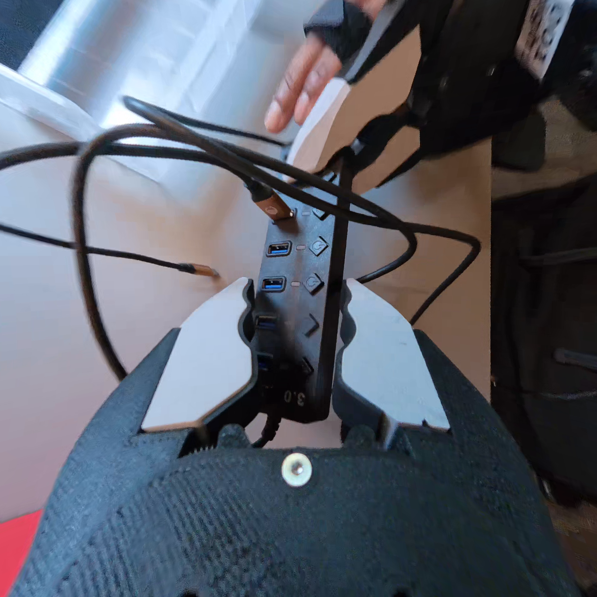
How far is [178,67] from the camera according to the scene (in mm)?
242

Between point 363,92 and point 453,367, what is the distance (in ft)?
0.451

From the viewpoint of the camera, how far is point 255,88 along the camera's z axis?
25.3 cm

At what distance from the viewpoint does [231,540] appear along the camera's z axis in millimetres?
41

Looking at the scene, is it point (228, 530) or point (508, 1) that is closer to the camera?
point (228, 530)

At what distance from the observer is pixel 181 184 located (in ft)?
0.787

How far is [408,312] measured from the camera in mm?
262

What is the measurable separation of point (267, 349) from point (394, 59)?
0.158 m

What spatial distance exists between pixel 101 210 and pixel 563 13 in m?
0.327

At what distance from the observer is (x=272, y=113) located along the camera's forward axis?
157mm

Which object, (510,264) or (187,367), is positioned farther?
(510,264)

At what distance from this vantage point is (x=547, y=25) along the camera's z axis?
0.124 m

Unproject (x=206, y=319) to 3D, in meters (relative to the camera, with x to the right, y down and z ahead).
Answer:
(-0.035, 0.008, 0.096)

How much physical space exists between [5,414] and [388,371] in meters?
0.314

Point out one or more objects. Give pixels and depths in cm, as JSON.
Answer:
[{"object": "gold USB plug", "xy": [278, 210], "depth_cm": 13.7}, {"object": "pale table", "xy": [48, 323], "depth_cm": 21.9}, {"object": "black USB hub", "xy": [300, 258], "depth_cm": 13.5}]

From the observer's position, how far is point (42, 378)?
8.50 inches

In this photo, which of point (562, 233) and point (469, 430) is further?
point (562, 233)

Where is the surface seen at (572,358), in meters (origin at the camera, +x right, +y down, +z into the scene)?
(0.248, 0.054, 0.227)
